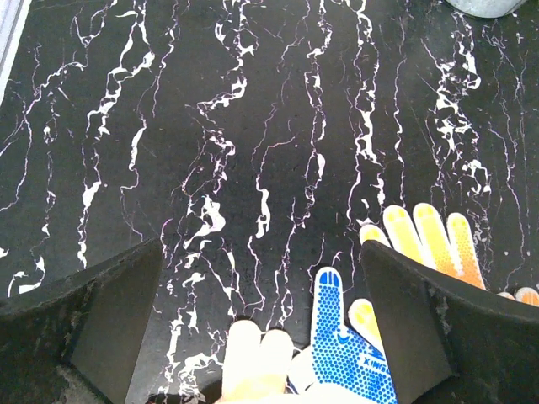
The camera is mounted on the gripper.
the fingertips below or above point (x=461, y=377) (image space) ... above
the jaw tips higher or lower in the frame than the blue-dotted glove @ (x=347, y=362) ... higher
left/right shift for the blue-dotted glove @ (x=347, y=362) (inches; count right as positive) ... 3
